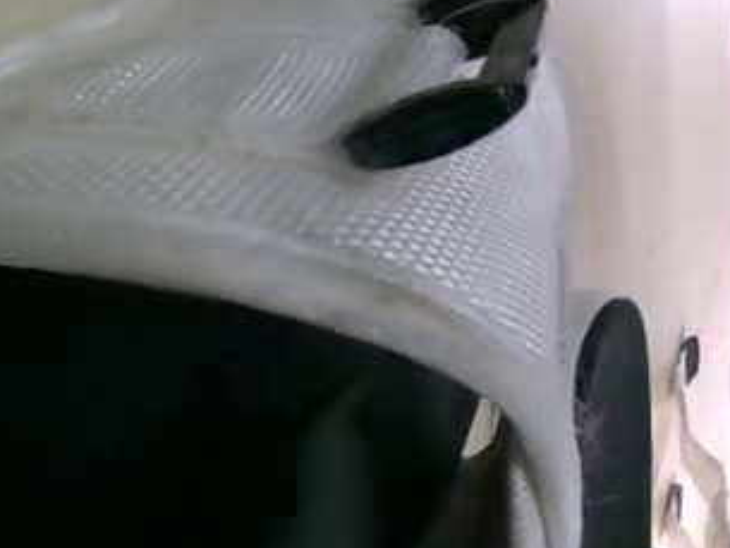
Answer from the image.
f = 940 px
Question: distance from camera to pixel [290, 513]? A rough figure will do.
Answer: 8 centimetres

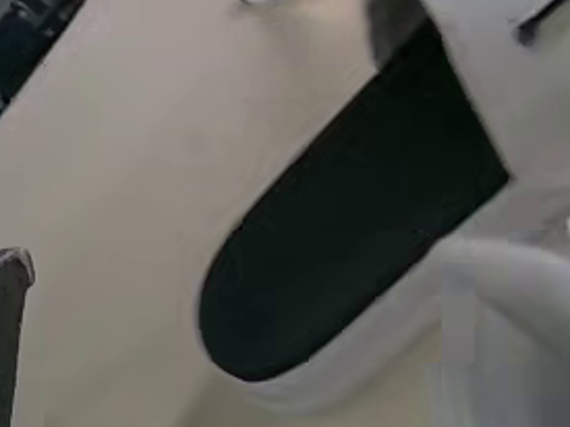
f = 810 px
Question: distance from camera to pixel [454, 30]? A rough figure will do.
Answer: 21 centimetres

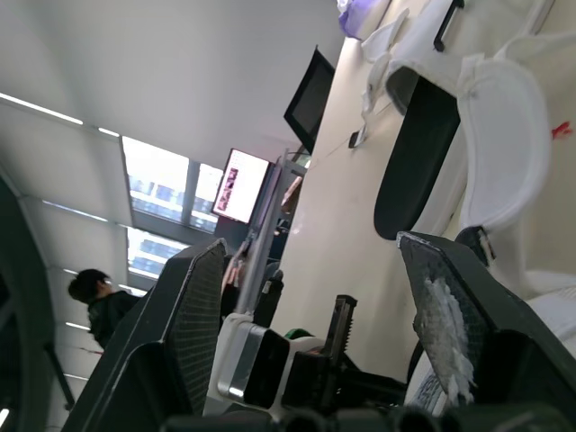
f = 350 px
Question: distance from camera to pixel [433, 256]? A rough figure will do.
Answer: 8 centimetres

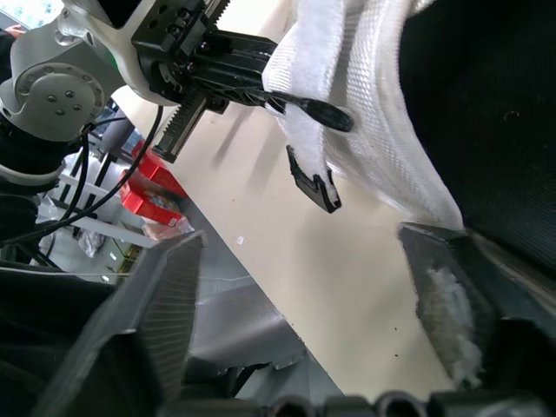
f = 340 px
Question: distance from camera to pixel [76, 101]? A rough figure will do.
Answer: 21 centimetres

